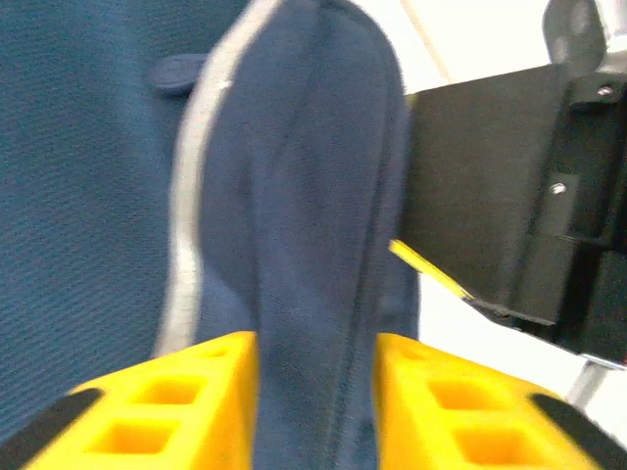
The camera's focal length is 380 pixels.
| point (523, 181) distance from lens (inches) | 3.4 |
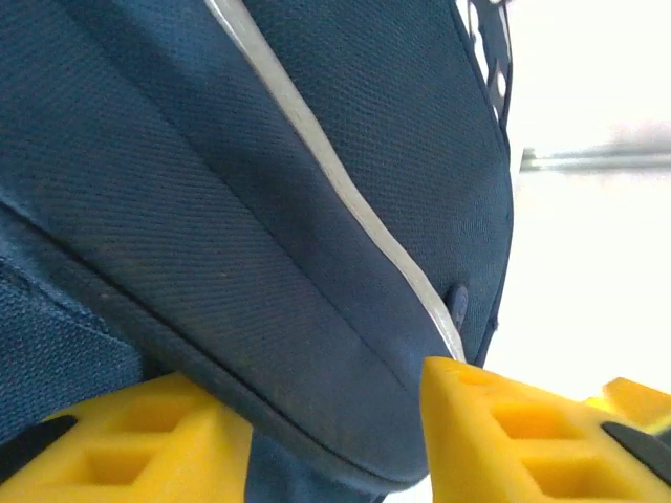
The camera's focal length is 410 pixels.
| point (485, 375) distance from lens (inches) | 3.1 |
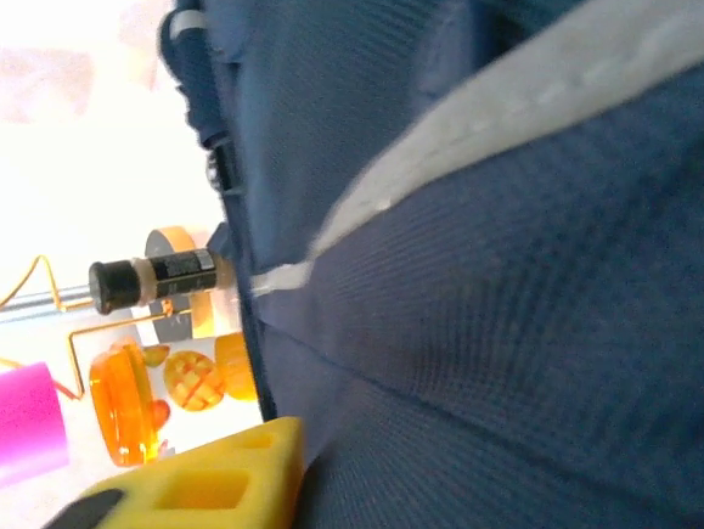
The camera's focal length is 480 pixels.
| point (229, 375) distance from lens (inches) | 14.7 |
